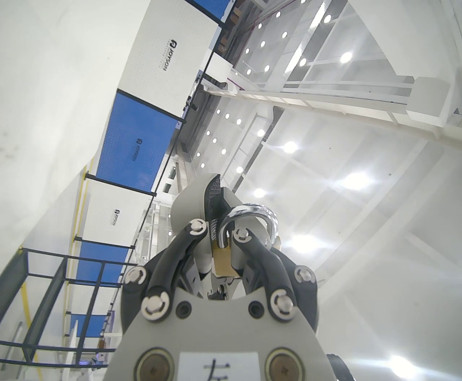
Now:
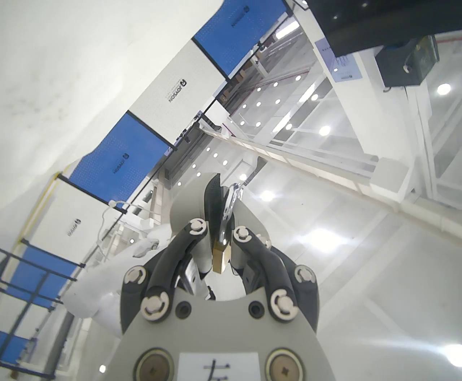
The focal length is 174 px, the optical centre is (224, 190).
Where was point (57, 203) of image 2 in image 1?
[94, 199]
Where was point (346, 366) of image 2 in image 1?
[391, 299]
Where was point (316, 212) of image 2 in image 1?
[346, 154]
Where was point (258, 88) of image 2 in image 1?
[259, 25]
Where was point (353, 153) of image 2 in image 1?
[383, 77]
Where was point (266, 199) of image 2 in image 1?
[288, 151]
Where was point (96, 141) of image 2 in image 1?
[93, 144]
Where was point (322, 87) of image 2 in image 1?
[335, 4]
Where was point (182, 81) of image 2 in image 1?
[172, 42]
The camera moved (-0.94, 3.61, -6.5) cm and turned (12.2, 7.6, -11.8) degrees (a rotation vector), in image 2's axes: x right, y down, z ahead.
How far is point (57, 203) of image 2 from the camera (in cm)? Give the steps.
Same point in image 1: (94, 199)
Lens distortion: too large to triangulate
Depth by eye: about 287.4 cm
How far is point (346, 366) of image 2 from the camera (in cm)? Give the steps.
Same point in image 1: (391, 299)
Lens distortion: too large to triangulate
Depth by eye: about 451.1 cm
